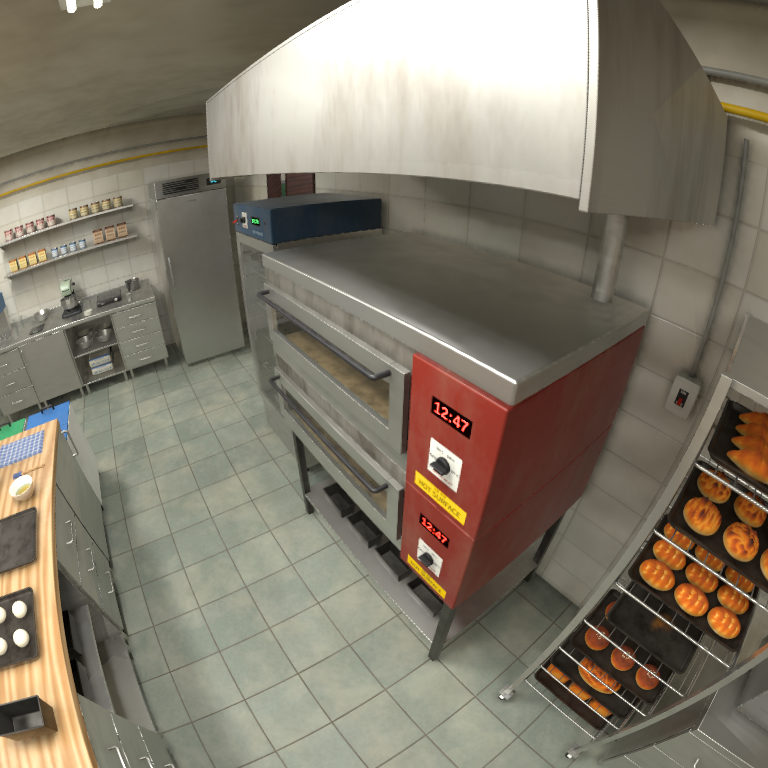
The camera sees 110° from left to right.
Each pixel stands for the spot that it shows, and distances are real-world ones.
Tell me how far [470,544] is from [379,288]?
2.526 ft

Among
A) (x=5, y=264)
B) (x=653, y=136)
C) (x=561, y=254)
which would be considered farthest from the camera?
(x=5, y=264)

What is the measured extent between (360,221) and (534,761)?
2860 mm

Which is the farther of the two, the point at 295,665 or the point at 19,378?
the point at 19,378

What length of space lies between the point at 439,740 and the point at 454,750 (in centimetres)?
8.5

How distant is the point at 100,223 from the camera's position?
3357 millimetres

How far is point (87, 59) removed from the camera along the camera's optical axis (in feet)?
3.570

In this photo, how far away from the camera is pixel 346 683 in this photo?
1.504 m

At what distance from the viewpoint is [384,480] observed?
49.71 inches

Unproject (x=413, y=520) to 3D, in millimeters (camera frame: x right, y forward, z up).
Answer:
(92, 1198, -427)

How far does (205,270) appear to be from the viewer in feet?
12.070

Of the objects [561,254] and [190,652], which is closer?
[561,254]

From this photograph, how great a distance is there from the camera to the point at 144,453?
9.258 feet

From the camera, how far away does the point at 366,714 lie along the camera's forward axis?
53.89 inches

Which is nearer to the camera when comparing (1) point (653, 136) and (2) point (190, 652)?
(1) point (653, 136)

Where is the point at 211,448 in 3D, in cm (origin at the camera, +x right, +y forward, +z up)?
(-136.3, 292.6, -51.0)

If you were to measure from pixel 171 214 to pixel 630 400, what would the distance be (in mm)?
3897

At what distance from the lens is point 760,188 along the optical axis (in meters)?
0.685

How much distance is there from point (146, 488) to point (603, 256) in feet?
10.019

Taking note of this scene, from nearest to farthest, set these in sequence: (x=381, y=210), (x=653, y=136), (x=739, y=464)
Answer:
(x=653, y=136) < (x=739, y=464) < (x=381, y=210)

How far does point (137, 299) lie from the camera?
3.518 meters

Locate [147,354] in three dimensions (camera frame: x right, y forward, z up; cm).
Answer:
(-254.5, 376.9, 31.7)

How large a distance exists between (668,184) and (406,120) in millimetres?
439
